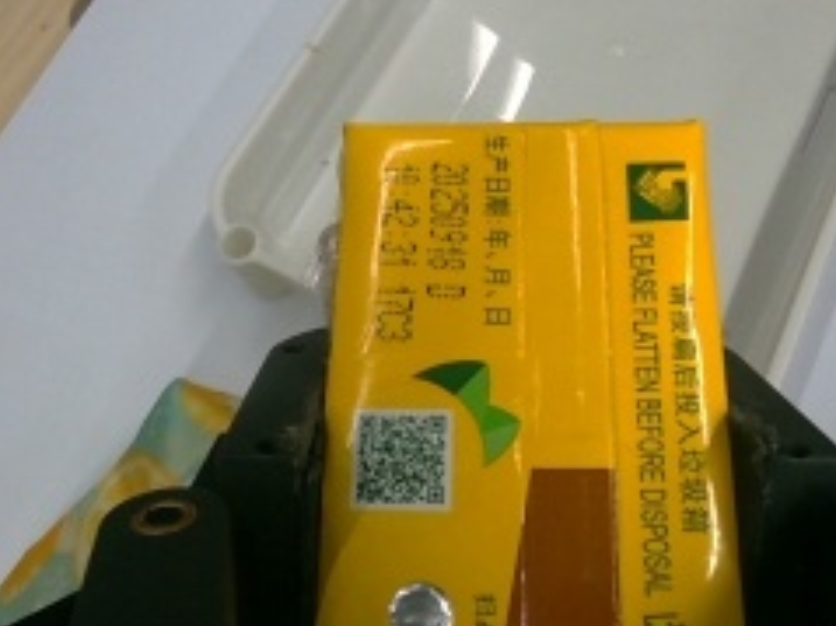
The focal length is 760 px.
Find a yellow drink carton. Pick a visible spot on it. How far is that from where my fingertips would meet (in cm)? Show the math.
Where the fingertips would meet: pixel (499, 383), depth ~ 11.2 cm
Yellow drink carton: pixel (536, 445), depth ~ 7.8 cm
Ahead = object depth - fingertip depth = 7.8 - 11.2 = -3.4 cm
Right of the fingertips ~ 0.1 cm
Down from the fingertips ~ 0.4 cm
Straight-line distance = sqrt(ahead**2 + right**2 + down**2) = sqrt((-3.4)**2 + 0.1**2 + 0.4**2) = 3.4 cm
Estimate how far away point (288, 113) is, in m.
0.298
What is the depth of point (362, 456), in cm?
7.8
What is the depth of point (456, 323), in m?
0.081
